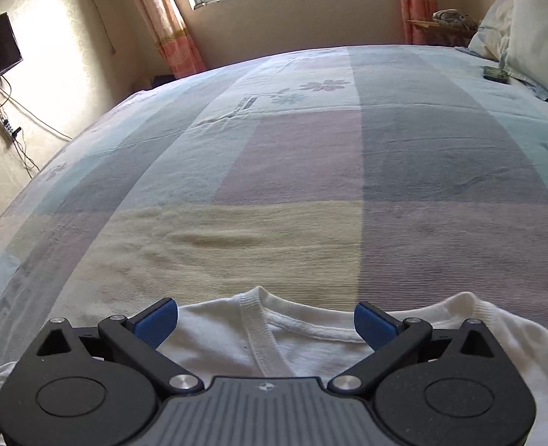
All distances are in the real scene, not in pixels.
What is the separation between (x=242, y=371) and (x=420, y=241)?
174 millimetres

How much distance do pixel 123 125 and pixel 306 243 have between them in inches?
32.76

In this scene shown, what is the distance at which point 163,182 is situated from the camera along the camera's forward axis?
0.39 meters

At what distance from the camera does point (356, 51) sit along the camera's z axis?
870 millimetres

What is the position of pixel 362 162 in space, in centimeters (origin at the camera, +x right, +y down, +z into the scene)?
(10.4, -7.2, 31.0)

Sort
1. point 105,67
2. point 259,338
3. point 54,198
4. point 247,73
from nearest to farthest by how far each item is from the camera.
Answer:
point 259,338
point 54,198
point 247,73
point 105,67

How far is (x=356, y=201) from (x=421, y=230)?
0.236 feet

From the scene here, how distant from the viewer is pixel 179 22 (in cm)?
170.0

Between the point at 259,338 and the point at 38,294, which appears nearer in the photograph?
the point at 259,338

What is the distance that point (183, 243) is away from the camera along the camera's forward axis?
28.3cm

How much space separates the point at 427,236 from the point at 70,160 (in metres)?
0.99

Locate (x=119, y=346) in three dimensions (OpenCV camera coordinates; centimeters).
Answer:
(-4.4, 3.5, 6.4)

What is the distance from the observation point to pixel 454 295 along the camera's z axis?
0.535 ft

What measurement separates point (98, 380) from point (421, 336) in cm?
9.1

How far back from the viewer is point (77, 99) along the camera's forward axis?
1510 millimetres

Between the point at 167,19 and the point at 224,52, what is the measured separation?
0.57 m

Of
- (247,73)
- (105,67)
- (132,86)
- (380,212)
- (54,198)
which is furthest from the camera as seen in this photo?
(132,86)

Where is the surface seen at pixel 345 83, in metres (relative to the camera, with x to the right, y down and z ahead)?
(0.160, -0.314, 0.550)

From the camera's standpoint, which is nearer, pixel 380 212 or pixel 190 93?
pixel 380 212

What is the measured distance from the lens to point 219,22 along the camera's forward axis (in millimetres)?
1764

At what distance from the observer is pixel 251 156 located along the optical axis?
14.89 inches

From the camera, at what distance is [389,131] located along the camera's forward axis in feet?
1.15

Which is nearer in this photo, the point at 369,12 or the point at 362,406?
the point at 362,406
